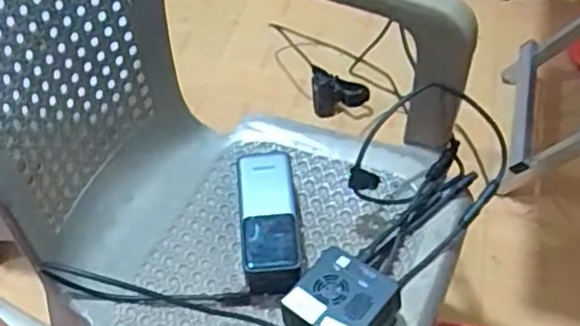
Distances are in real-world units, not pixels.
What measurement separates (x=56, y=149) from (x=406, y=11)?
1.095ft

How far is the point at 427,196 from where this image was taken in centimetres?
67.0

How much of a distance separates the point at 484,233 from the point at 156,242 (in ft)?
1.865

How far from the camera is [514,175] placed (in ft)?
3.420

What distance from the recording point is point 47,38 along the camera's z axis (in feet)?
1.798

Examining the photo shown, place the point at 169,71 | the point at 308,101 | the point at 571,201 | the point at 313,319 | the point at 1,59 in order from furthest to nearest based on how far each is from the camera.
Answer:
the point at 308,101 > the point at 571,201 > the point at 169,71 > the point at 313,319 > the point at 1,59

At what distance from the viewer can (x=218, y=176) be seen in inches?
28.11

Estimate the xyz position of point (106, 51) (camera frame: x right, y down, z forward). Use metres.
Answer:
(-0.169, -0.103, 0.607)

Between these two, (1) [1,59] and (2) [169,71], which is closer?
(1) [1,59]

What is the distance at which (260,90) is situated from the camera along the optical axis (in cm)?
125.4

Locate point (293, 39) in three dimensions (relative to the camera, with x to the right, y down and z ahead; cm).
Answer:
(0.5, -24.1, 131.2)

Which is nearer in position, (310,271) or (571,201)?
(310,271)

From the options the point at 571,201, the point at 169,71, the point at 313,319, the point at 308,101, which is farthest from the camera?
the point at 308,101

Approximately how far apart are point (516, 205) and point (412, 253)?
484 millimetres

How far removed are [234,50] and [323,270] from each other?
2.618 ft

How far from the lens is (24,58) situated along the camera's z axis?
1.737 feet

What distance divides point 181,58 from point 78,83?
699mm

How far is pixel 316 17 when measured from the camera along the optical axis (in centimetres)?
128.0

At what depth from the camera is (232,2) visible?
4.512 feet

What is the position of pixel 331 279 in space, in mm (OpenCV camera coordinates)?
(35, 100, 585)

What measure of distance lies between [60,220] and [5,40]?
0.559 ft

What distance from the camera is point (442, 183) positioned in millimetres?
682

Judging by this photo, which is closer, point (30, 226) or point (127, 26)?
point (30, 226)
